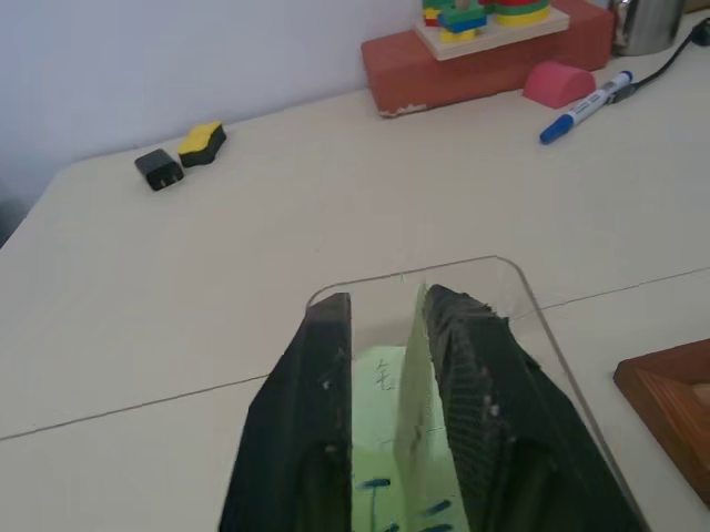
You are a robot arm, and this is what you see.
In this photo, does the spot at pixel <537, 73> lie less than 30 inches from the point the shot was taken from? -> Yes.
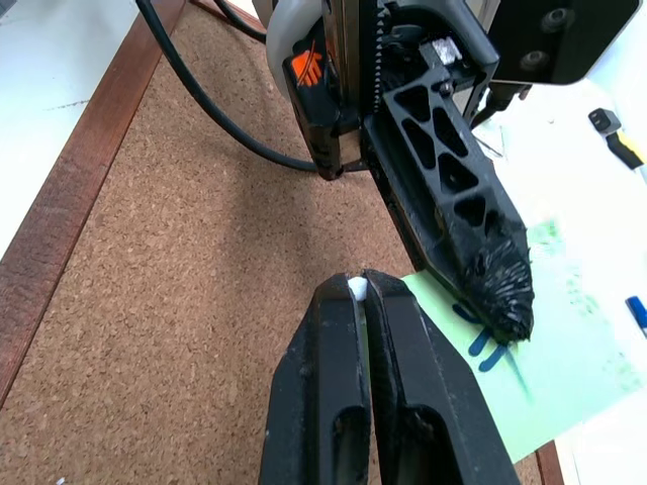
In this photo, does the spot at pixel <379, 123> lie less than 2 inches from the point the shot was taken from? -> No.
